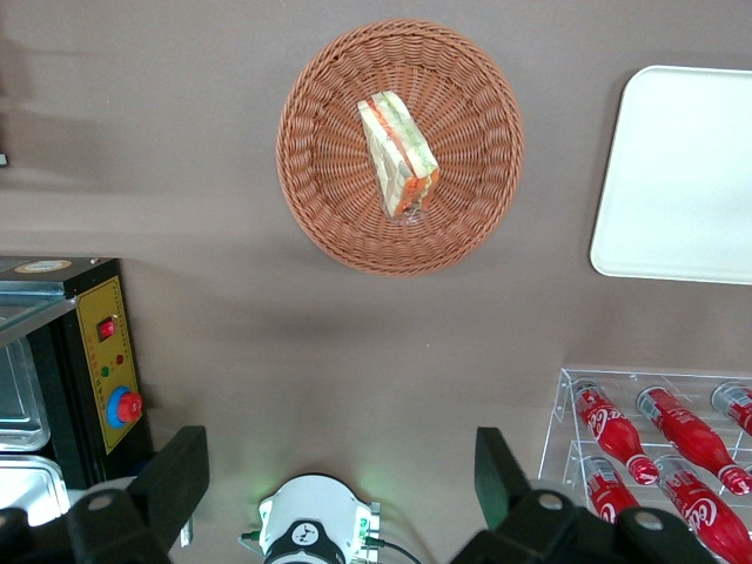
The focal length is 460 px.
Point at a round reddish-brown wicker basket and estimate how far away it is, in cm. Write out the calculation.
Position in the image: (319, 176)
Opposite edges: (276, 148), (523, 148)
Apparent size = 523 - 276 = 247 px
Real size ~ 29.1 cm
Depth = focal length * real size / apparent size = 460 * 29.1 / 247 = 54.2 cm
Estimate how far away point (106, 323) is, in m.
0.610
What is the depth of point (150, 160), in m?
0.602
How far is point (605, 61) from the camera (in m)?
0.552
